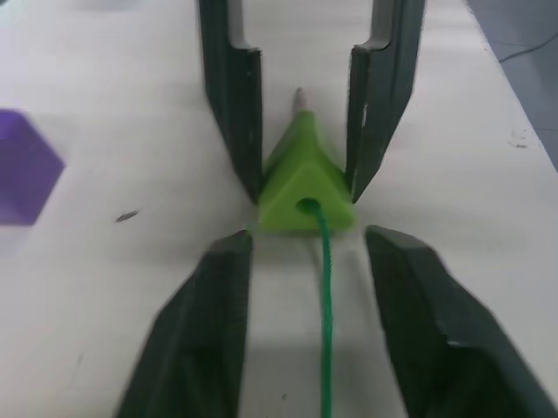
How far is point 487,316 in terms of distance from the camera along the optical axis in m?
0.06

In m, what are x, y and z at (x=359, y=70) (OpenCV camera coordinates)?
(0.023, -0.038, 0.095)

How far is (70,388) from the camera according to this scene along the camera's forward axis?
0.09m

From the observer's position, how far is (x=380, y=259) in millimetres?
83

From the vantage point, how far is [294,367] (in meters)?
0.10

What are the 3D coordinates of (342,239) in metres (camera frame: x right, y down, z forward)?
(0.022, 0.011, 0.115)

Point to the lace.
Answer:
(324, 305)

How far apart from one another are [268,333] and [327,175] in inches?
1.93

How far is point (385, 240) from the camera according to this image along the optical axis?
0.08 m

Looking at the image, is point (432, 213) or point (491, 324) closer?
point (491, 324)

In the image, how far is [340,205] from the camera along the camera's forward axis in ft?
0.35

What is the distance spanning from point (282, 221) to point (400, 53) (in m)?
0.06

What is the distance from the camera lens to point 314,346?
98 millimetres

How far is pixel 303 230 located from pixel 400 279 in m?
0.05

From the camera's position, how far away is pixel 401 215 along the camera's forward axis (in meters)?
0.12

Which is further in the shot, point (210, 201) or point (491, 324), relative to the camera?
point (210, 201)

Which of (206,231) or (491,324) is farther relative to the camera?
(206,231)

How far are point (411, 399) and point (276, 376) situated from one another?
3.7cm
